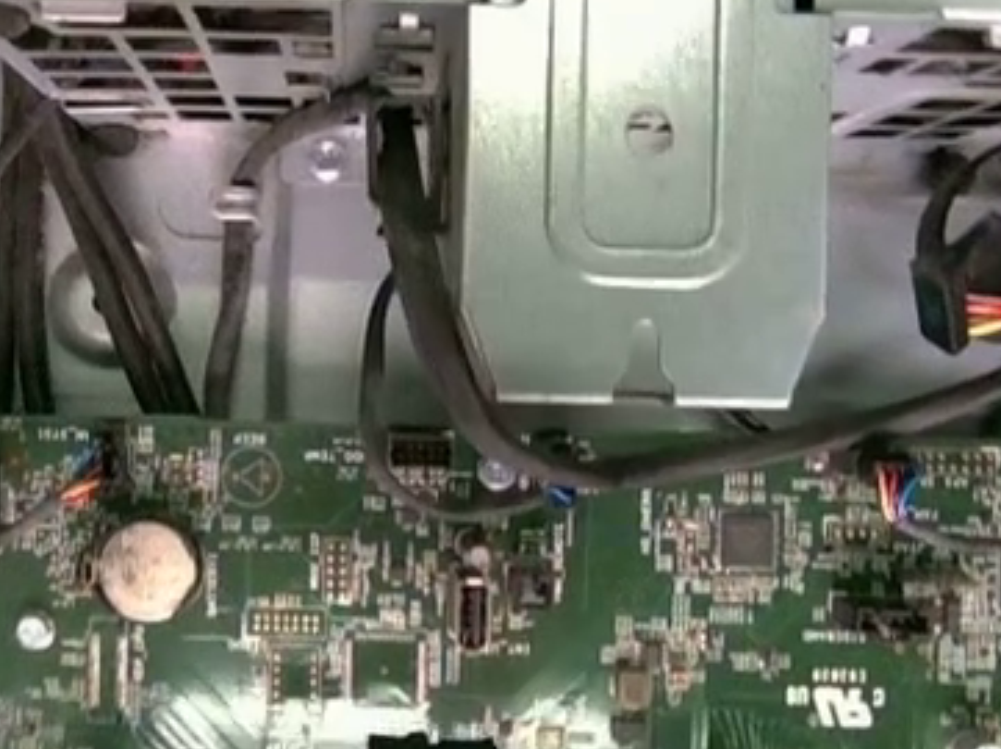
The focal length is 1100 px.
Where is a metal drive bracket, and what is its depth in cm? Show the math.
Location: (641, 123)
Edges: (468, 69), (829, 79)
Size in pixels = sqrt((829 - 468)^2 + (79 - 69)^2) = 361 px
Actual size ≈ 4.8 cm
Depth = focal length * actual size / size in pixels = 1100 * 4.8 / 361 = 14.6 cm
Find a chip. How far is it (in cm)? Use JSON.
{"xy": [747, 531], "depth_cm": 22.5}
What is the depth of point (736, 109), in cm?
14.4
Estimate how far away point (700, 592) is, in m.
0.225
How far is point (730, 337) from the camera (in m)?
0.144
